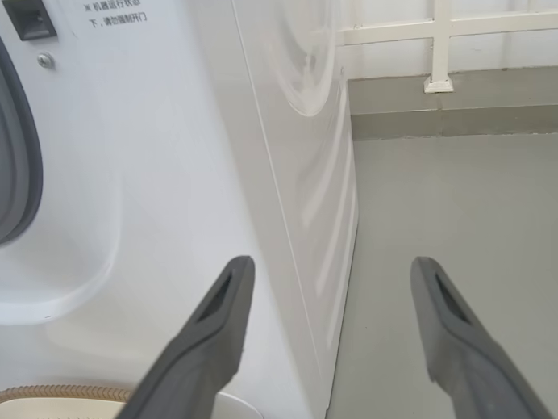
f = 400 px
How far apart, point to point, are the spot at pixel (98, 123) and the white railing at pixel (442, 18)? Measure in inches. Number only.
33.5
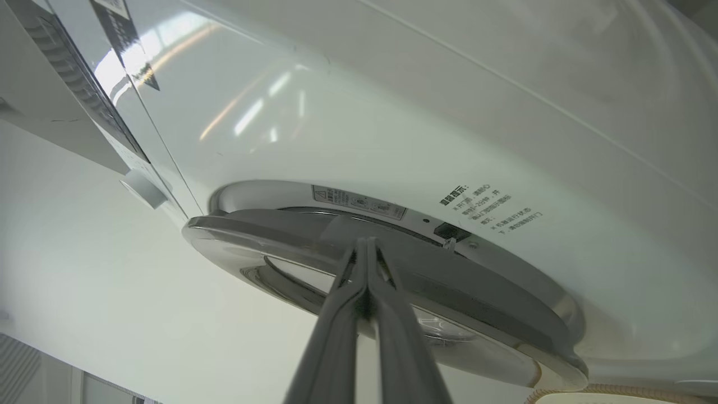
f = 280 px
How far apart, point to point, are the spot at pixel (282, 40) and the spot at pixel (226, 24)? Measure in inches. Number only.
0.8
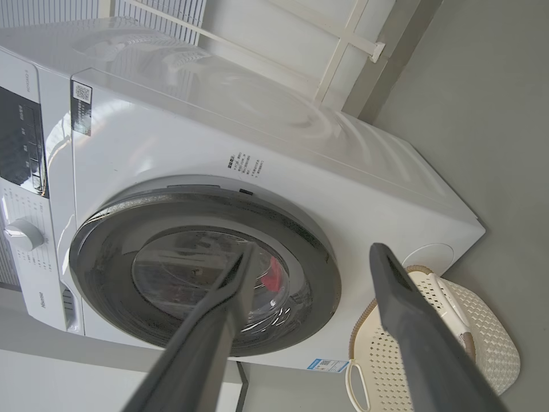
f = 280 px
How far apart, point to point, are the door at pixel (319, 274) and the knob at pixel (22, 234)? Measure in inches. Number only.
19.7
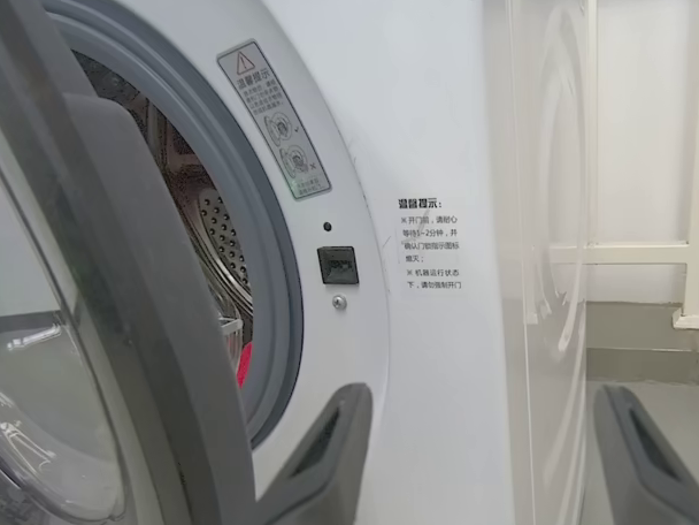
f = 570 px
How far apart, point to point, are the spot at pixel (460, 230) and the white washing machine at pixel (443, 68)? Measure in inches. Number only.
2.8
